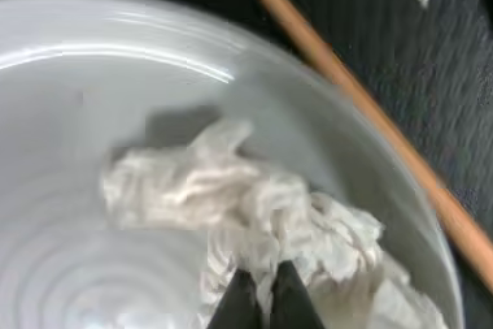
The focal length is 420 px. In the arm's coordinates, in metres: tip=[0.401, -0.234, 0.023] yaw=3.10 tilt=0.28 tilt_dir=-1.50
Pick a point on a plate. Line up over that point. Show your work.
Plate: pixel (12, 197)
Spot straight below the gripper: (270, 237)
Gap right in the image: about -0.071 m
Gap up in the image: about 0.012 m
Image right, in the arm's axes = (cos(yaw), sin(yaw)) = (cos(3.10), sin(3.10)) = (-0.999, 0.042)
Image up, in the arm's axes = (-sin(yaw), cos(yaw)) = (-0.042, -0.999)
Move = gap right * image right + gap up * image up = -0.071 * (-0.999, 0.042) + 0.012 * (-0.042, -0.999) = (0.070, -0.015) m
New position = tip + move = (0.401, -0.234) + (0.070, -0.015) = (0.471, -0.249) m
Distance to move = sqrt(0.070^2 + (-0.015)^2) = 0.072 m
Lined up to begin with (within 0.02 m)? 0.072 >= 0.02, so no
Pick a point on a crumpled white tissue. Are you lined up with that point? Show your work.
Crumpled white tissue: pixel (267, 220)
Spot straight below the gripper: (270, 237)
Gap right in the image: about 0.000 m
Gap up in the image: about 0.011 m
Image right, in the arm's axes = (cos(yaw), sin(yaw)) = (cos(3.10), sin(3.10)) = (-0.999, 0.042)
Image up, in the arm's axes = (-sin(yaw), cos(yaw)) = (-0.042, -0.999)
Move = gap right * image right + gap up * image up = 0.000 * (-0.999, 0.042) + 0.011 * (-0.042, -0.999) = (0.000, -0.011) m
New position = tip + move = (0.401, -0.234) + (0.000, -0.011) = (0.401, -0.245) m
Distance to move = sqrt(0.000^2 + (-0.011)^2) = 0.011 m
Lined up (within 0.02 m)? 0.011 < 0.02, so yes
